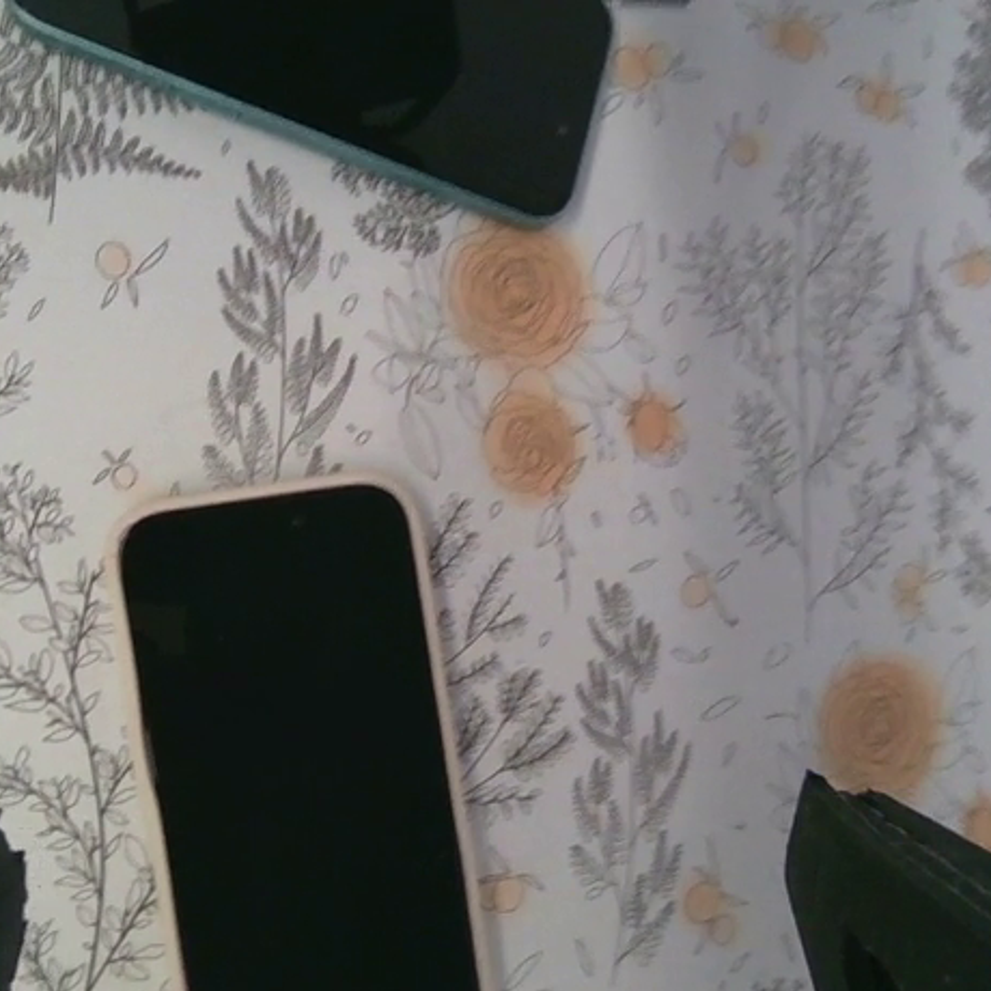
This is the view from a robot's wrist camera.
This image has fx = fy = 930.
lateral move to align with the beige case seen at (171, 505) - left 6.0 cm
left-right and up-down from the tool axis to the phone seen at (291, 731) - left 3.2 cm, down 6.6 cm
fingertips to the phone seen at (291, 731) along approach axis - 10.4 cm
